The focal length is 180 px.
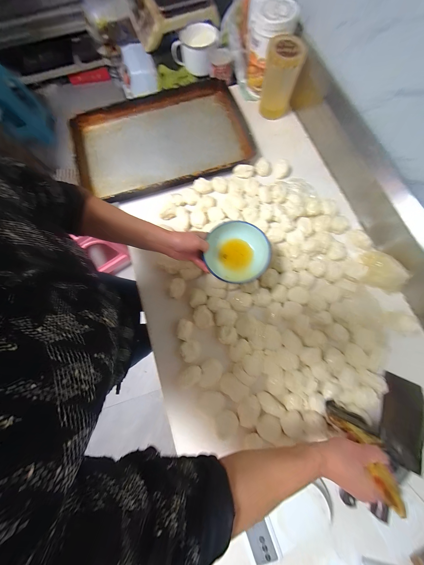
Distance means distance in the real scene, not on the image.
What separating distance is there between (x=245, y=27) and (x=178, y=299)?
3.395 ft

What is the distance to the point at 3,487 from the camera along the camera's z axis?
0.338ft

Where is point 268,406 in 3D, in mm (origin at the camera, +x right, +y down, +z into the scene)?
(139, 308, 444)

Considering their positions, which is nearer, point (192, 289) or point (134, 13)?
point (192, 289)

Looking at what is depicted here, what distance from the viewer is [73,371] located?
0.549 ft

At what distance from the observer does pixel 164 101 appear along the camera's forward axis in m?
0.71

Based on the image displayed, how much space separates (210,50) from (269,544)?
1.48 meters

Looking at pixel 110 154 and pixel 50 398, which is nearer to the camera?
pixel 50 398

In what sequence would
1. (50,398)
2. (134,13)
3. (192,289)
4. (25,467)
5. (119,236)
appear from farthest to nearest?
(134,13)
(192,289)
(119,236)
(50,398)
(25,467)

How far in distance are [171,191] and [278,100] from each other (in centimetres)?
52.9

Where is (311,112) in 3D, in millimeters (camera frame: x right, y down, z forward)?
(344, -590, 620)

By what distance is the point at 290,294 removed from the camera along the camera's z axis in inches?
20.11

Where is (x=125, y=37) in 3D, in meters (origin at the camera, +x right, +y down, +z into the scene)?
(-0.459, -1.308, 0.955)

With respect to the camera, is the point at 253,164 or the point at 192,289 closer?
the point at 192,289

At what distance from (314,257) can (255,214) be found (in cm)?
22.3

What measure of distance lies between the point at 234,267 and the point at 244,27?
3.073ft

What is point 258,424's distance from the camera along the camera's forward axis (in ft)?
1.43

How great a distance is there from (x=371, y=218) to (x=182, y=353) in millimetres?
694

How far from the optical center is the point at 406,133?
1.960ft

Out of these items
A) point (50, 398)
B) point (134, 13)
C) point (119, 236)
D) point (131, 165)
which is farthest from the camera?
point (134, 13)

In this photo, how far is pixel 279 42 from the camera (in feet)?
1.81

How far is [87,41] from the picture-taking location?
1418mm

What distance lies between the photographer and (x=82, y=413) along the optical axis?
15.3 centimetres
